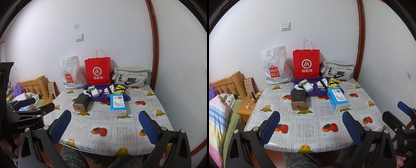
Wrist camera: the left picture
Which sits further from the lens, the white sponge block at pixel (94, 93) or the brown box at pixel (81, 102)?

the white sponge block

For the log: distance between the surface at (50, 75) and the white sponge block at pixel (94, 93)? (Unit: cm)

approx. 80.5cm

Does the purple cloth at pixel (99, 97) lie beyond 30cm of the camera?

yes

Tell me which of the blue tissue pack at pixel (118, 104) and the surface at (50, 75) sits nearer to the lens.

the blue tissue pack at pixel (118, 104)

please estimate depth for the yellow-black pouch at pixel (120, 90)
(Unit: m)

approx. 0.610m

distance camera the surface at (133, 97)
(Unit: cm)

approx. 60.5cm

